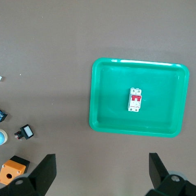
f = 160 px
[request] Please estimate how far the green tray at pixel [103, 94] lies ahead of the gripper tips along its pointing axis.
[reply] 42.6 cm
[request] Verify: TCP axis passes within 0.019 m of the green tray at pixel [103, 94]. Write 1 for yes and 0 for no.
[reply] 0
